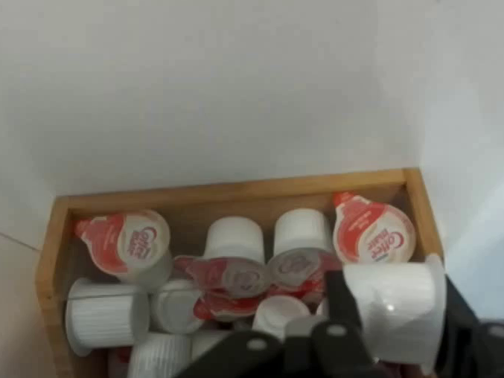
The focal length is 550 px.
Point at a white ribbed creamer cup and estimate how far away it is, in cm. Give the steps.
Position in the image: (402, 313)
Opposite edges: (393, 263), (404, 363)
Size in pixels = √((404 − 393)² + (363 − 263)²) = 101 px
True size ≈ 3.0 cm
Depth = focal length × true size ÷ size in pixels = 550 × 3.0 ÷ 101 = 16.3 cm
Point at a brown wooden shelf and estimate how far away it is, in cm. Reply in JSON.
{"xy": [237, 193], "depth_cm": 24.8}
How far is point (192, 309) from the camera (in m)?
0.26
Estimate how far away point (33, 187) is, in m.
0.25
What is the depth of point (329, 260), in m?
0.24
